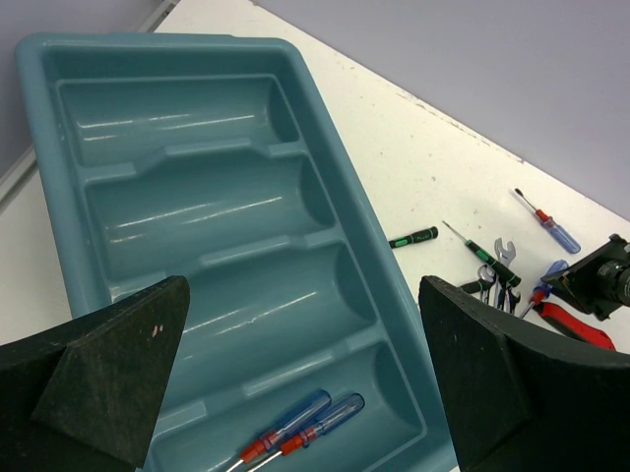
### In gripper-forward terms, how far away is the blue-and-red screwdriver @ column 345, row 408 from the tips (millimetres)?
37 millimetres

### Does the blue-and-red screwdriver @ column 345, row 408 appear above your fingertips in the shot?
no

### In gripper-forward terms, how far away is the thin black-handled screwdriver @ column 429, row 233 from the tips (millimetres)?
275 millimetres

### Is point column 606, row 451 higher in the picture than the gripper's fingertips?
no

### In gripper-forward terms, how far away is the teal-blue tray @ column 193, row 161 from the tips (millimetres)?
232 millimetres

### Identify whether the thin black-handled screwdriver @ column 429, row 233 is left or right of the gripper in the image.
right

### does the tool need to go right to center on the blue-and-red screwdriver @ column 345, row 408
yes

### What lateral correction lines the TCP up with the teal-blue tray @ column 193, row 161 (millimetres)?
122 millimetres left

